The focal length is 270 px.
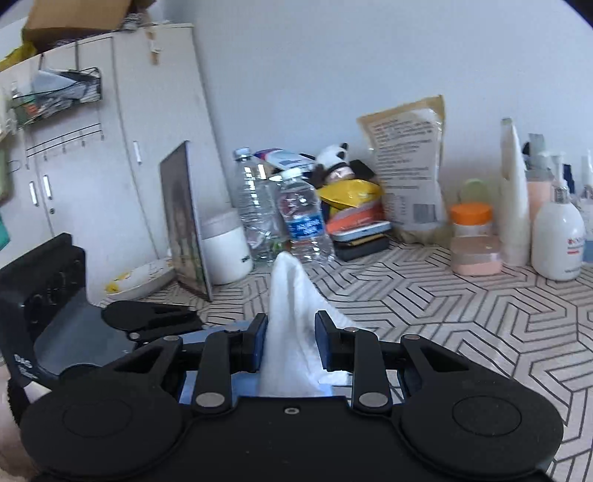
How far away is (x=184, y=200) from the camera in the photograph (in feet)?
1.270

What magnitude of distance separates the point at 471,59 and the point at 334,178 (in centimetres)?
34.7

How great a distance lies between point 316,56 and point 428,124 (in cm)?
39.9

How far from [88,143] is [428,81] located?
0.999m

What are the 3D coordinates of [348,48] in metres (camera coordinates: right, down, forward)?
(0.127, -0.463, 0.469)

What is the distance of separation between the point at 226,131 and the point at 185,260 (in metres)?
0.677

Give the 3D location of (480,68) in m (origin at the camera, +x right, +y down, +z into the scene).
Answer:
(0.314, -0.314, 0.291)

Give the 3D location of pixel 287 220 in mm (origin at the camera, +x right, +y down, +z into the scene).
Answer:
(-4, -57, 414)

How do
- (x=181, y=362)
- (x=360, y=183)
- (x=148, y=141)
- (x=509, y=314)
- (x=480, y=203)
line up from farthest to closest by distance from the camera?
(x=148, y=141), (x=360, y=183), (x=480, y=203), (x=509, y=314), (x=181, y=362)

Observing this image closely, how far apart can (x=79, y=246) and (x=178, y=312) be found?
2.722ft

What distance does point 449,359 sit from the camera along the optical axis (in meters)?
0.070

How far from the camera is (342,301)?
307mm

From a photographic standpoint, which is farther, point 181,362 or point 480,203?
point 480,203

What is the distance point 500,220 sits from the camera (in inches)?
10.50

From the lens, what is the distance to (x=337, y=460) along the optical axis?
41mm

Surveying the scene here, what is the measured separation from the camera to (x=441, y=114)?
296mm

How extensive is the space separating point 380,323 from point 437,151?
0.244m

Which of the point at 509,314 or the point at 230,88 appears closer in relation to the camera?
the point at 509,314

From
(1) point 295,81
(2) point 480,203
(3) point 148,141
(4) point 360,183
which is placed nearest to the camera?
(2) point 480,203

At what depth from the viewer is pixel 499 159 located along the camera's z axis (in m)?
0.336

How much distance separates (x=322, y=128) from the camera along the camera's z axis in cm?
61.4

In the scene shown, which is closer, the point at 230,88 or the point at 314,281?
the point at 314,281

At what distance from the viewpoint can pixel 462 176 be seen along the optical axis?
39.9 cm
